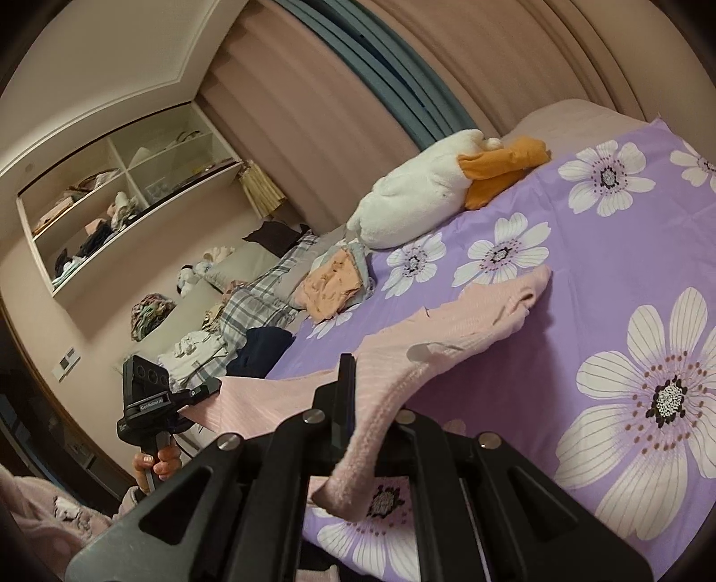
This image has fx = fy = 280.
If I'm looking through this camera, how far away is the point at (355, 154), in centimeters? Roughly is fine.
The depth is 152 cm.
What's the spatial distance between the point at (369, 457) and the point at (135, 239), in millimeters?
It comes to 1898 mm.
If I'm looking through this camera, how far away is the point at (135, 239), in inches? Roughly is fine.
Its depth is about 50 in.
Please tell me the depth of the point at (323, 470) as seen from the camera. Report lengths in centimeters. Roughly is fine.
The camera is 7 cm from the point at (323, 470).
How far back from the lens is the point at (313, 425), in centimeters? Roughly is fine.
It's about 8 cm away.
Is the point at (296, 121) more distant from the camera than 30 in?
yes
